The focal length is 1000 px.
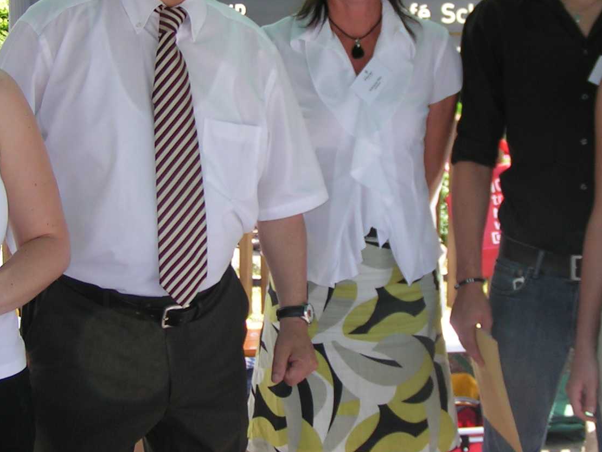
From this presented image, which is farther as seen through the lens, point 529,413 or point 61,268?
point 529,413

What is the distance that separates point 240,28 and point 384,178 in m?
0.56

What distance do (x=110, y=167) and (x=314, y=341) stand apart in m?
0.81

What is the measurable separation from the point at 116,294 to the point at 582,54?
131 cm

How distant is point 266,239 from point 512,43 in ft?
2.72

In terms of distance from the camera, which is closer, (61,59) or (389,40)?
(61,59)

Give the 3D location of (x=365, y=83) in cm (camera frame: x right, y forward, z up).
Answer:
(17, 267, 38)

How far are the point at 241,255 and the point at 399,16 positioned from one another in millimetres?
1813

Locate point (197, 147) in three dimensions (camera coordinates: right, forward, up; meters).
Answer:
(-0.24, 2.29, 0.18)

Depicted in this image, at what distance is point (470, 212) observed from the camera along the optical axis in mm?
2728

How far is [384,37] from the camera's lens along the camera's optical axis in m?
2.72

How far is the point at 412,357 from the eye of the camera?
277 cm

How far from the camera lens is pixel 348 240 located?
269 centimetres

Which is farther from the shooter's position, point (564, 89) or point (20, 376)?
point (564, 89)

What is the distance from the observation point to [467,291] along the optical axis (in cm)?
272

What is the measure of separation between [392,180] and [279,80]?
1.42 feet

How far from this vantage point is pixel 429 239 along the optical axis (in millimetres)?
2780

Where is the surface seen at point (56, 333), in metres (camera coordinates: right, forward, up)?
(-0.55, 2.29, -0.24)

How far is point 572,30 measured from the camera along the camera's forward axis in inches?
101

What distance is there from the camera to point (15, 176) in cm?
195

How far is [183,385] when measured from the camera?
7.69 feet
